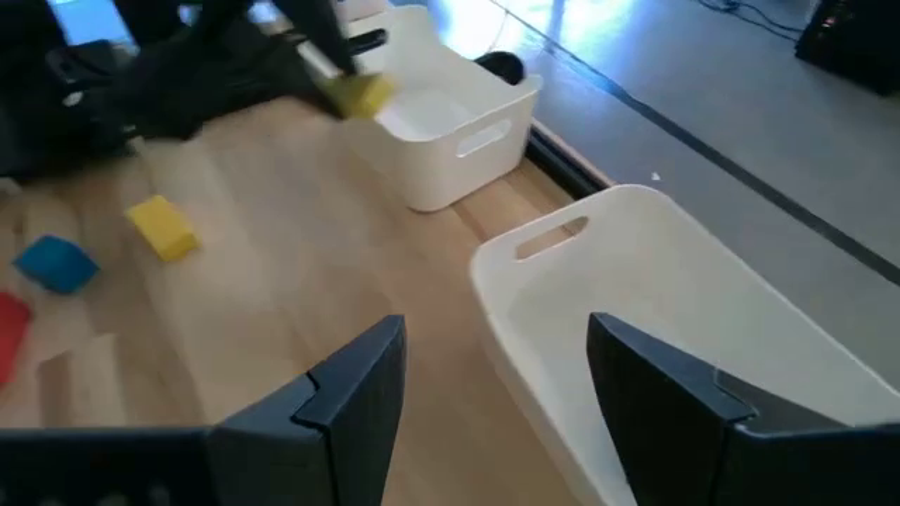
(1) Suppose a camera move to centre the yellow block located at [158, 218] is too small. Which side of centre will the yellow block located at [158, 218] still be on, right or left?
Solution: left
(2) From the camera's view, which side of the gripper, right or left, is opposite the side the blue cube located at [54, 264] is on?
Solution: right
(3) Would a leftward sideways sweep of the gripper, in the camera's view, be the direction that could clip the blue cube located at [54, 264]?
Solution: yes
